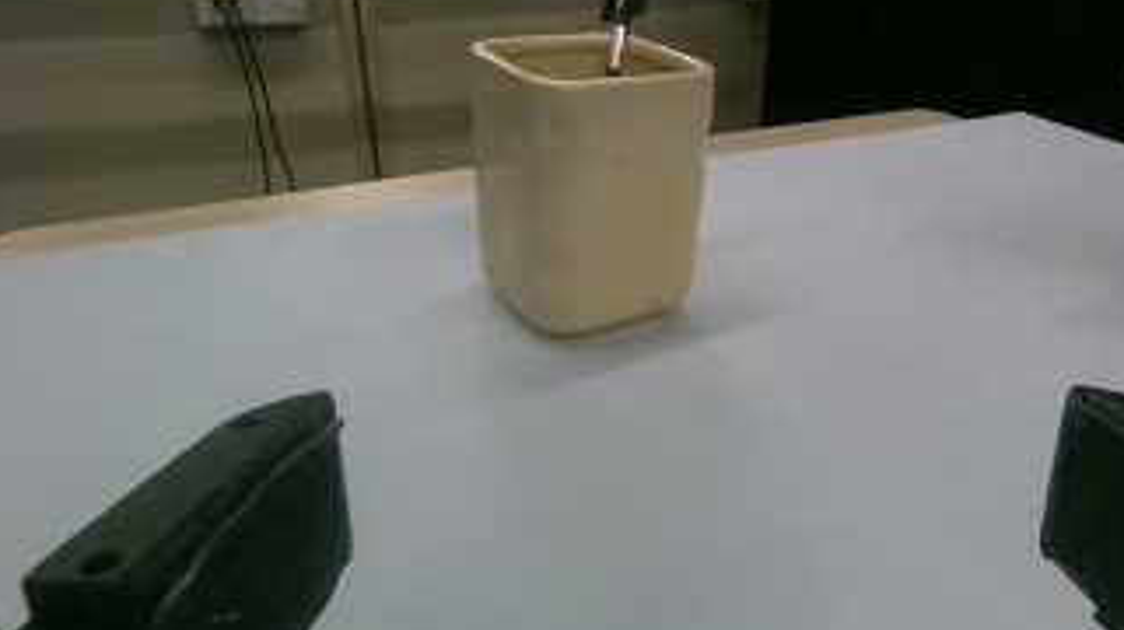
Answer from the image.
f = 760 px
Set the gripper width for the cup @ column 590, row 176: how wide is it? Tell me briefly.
About 95 mm across.
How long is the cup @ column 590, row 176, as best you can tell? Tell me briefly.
It measures roughly 135 mm.
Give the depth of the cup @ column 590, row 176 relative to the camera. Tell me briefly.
Estimated at 285 mm.
